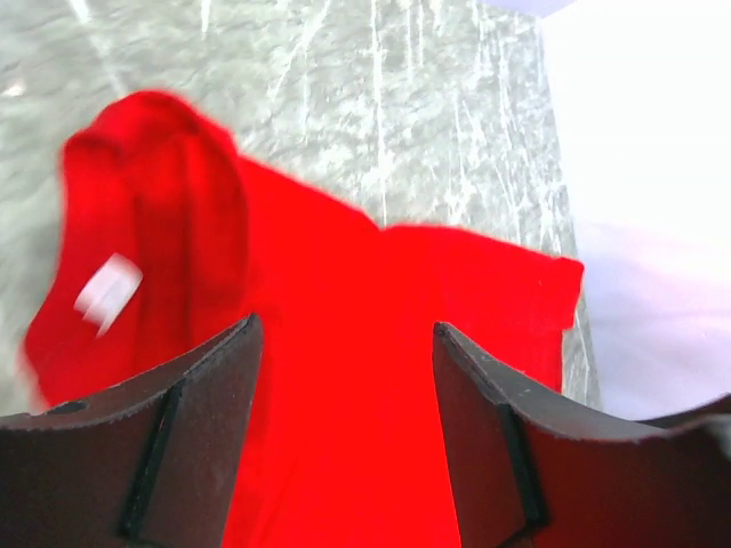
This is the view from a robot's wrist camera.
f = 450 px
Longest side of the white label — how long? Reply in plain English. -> I'd guess 3.4 centimeters.
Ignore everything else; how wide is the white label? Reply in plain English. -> It's about 2.0 centimeters across.
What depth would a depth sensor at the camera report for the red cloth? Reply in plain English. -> Estimated at 25.5 centimeters.
